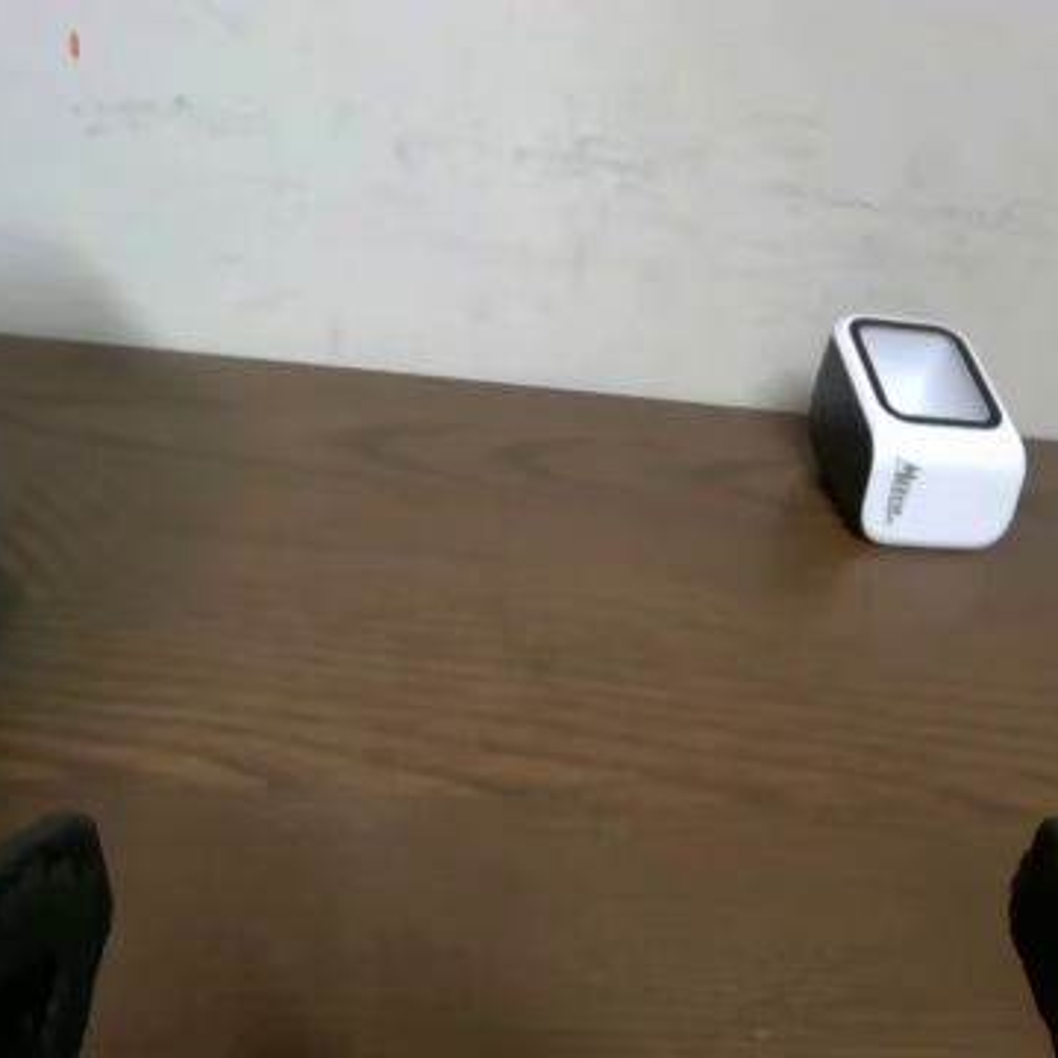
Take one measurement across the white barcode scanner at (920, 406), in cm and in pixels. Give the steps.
Real size: about 12.8 cm
Edge pixels: (905, 546), (930, 324)
Size in pixels = sqrt((930 - 905)^2 + (546 - 324)^2) = 223 px
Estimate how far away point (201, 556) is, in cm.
41.8
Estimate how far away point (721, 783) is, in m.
0.34
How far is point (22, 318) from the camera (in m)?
0.57
